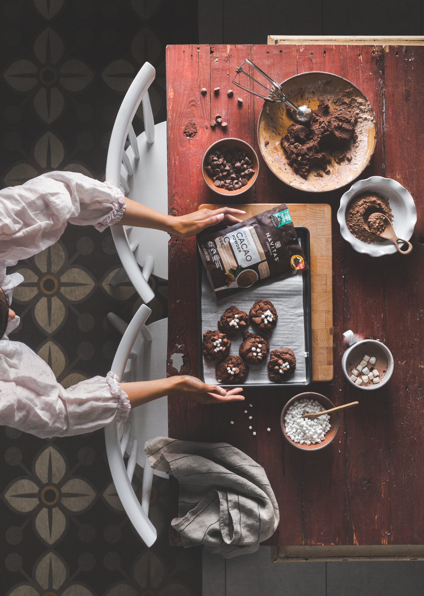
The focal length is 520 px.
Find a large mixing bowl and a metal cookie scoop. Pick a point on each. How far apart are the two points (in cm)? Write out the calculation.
Large mixing bowl: pixel (312, 98), depth ≈ 114.0 cm
Metal cookie scoop: pixel (274, 93), depth ≈ 112.0 cm
Difference in the image plane ≈ 8.8 cm
Depth difference = 114.0 - 112.0 = 2.0 cm
Total distance = √(difference in the image plane² + depth difference²) = √(8.8² + 2.0²) = 9.0 cm
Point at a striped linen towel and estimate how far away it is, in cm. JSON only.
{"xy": [217, 495], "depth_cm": 112.1}
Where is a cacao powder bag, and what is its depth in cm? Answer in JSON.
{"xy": [250, 251], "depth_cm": 110.7}
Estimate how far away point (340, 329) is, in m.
1.171
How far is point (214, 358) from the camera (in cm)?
110.6
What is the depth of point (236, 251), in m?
1.106
